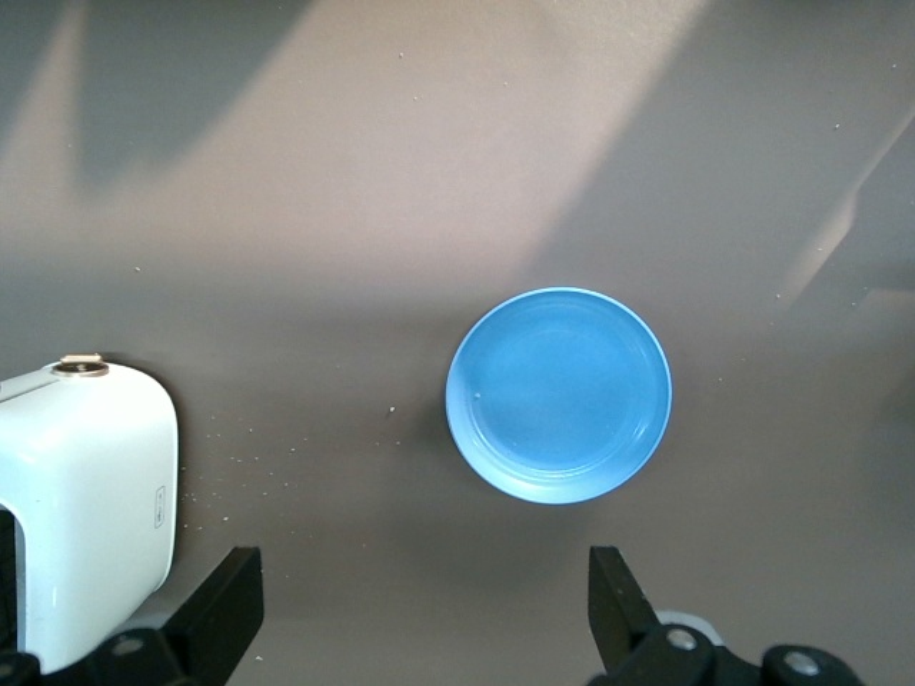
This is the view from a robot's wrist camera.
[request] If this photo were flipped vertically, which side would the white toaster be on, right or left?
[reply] left
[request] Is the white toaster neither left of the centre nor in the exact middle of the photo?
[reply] no
